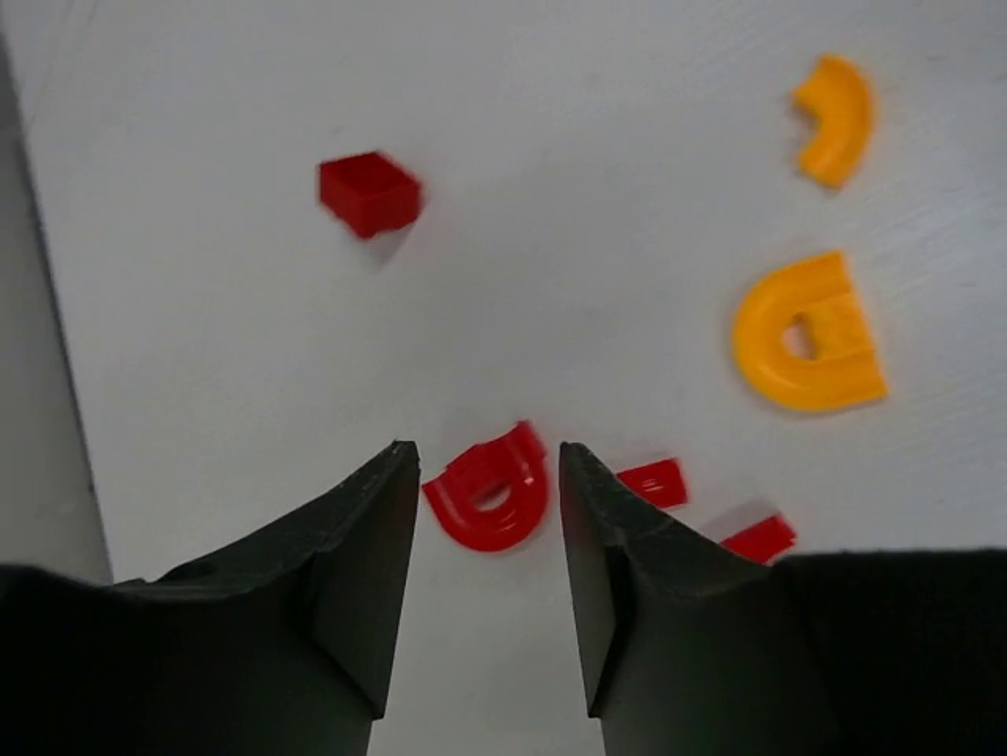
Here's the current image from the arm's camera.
**For this image, determine the depth of the red block. Roughly is fine. Say it as you would aloud.**
twenty-five centimetres

**Width across the red arch-shaped lego, please. Roughly is fine. Say it as you would aloud.**
five centimetres

**If I drew a straight line from the red arch-shaped lego at pixel x=493, y=493 to the red block at pixel x=370, y=194, how long would it be? Roughly is fine. Say it as you would aloud.**
thirteen centimetres

**Need depth of the red arch-shaped lego from the camera. Roughly is fine. Say it as you would aloud.**
twenty-four centimetres

